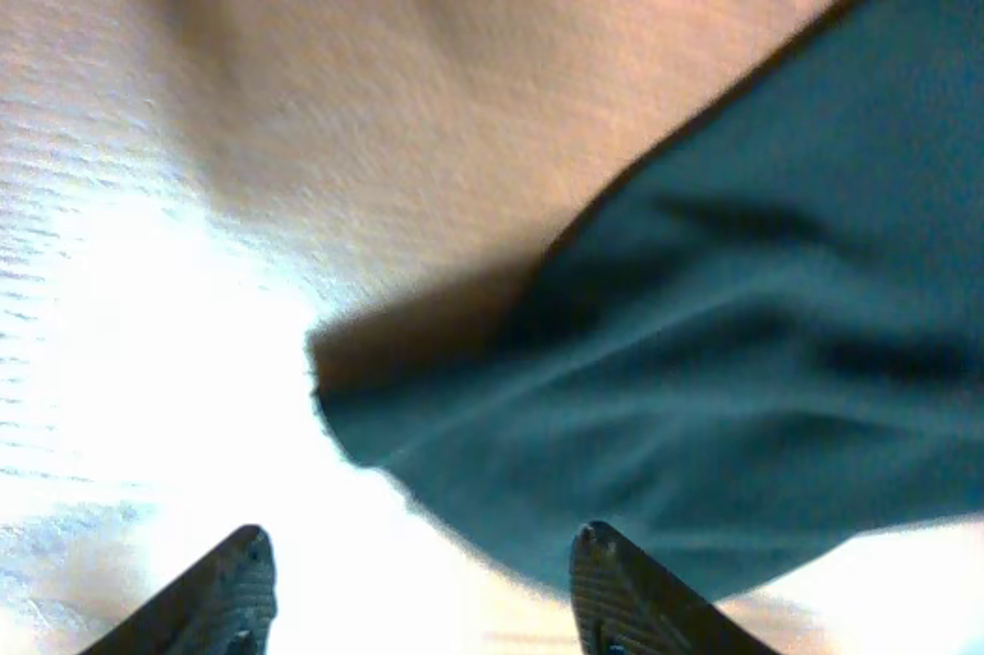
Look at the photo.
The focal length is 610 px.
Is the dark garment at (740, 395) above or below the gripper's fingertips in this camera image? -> above
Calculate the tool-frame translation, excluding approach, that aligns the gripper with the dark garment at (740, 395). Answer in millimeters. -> right by 120mm / down by 48mm
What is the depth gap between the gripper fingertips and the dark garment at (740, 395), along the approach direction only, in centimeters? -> roughly 12.6cm
